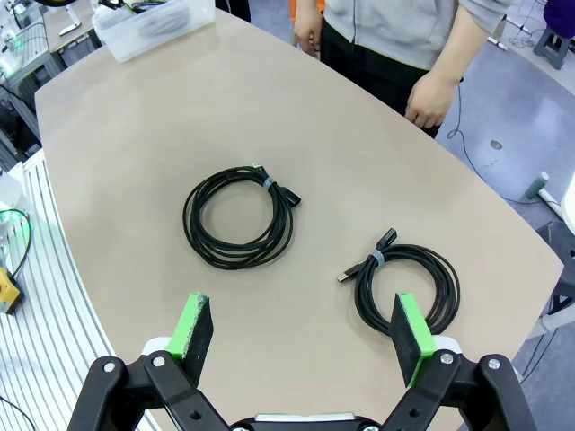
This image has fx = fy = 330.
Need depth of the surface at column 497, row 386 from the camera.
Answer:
~0.071 m.
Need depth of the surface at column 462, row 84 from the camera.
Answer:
~1.932 m.
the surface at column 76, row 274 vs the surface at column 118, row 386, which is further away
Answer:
The surface at column 76, row 274.
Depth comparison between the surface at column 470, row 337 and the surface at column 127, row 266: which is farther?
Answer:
The surface at column 127, row 266.
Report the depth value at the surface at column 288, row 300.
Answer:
~0.395 m.
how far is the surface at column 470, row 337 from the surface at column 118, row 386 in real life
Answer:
~0.411 m.
